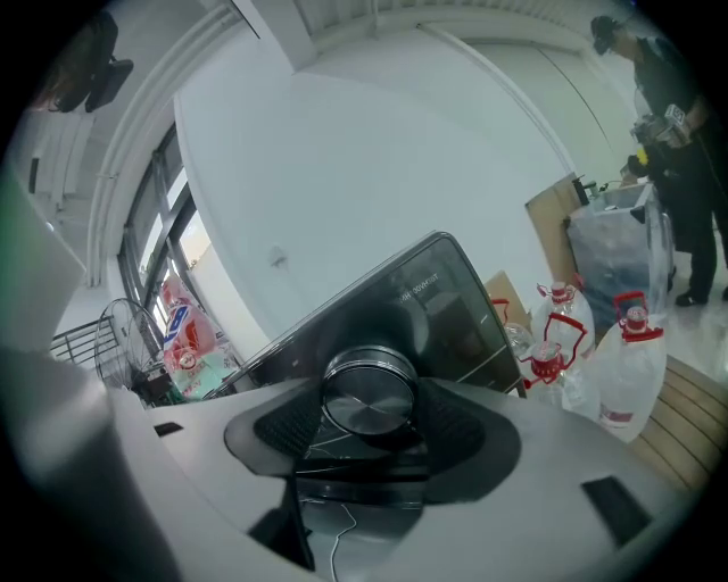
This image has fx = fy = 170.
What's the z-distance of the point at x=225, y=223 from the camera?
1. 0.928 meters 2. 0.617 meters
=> 1.
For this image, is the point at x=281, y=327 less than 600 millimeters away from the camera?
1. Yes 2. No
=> 2.
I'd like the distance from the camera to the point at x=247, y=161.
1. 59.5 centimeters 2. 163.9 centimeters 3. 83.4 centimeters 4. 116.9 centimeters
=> 3.
